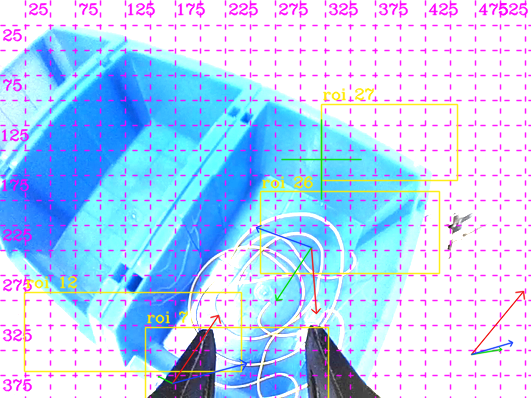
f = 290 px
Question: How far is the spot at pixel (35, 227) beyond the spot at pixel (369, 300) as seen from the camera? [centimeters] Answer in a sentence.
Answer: The depth of the spot at pixel (35, 227) exceeds that of the spot at pixel (369, 300) by 3.9 centimetres.

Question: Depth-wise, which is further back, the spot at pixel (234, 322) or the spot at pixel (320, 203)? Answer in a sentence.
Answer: Out of the spot at pixel (234, 322) and the spot at pixel (320, 203), the one further from the camera is the spot at pixel (320, 203).

